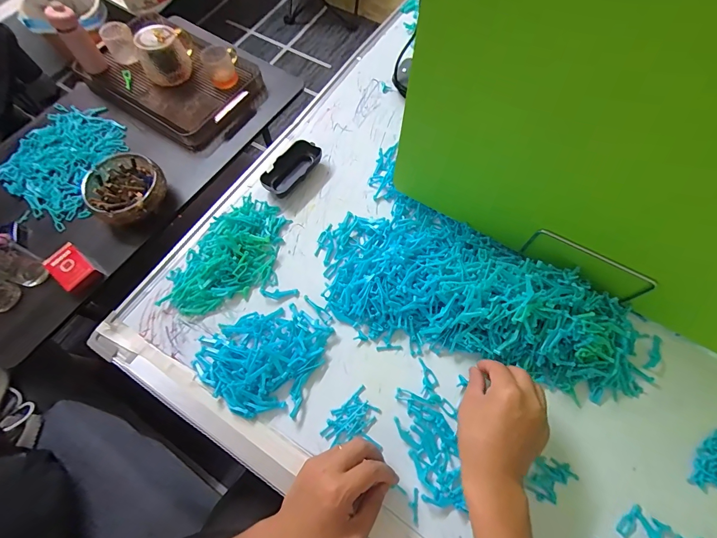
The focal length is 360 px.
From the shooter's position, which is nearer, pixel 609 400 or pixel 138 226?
pixel 609 400

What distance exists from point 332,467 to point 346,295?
0.683ft

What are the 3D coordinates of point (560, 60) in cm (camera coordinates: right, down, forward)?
(29.9, -30.9, 52.7)

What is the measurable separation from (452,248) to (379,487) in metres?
0.316

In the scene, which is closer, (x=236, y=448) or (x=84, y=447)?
(x=236, y=448)

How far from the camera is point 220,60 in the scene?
745mm

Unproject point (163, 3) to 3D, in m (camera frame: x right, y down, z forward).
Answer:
(-0.654, -0.889, 1.191)

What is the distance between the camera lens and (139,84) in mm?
795

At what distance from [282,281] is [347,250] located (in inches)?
4.20

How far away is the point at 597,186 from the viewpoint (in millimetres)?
549

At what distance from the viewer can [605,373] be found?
1.457 feet

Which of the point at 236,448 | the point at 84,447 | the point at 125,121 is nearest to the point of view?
the point at 236,448

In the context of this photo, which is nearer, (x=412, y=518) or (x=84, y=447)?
(x=412, y=518)

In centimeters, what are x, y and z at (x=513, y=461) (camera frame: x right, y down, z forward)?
(14.6, 18.0, 33.4)

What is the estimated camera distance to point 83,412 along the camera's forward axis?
637 millimetres

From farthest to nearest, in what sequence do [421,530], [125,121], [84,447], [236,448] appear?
[125,121] → [84,447] → [236,448] → [421,530]

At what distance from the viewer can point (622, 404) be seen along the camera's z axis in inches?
17.59

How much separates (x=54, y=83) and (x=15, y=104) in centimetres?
54.5

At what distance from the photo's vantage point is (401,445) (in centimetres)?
42.7

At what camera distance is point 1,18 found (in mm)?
1085

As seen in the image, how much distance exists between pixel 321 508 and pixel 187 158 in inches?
26.97

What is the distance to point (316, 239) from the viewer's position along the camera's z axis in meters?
0.543

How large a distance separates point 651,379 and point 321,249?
1.531 ft
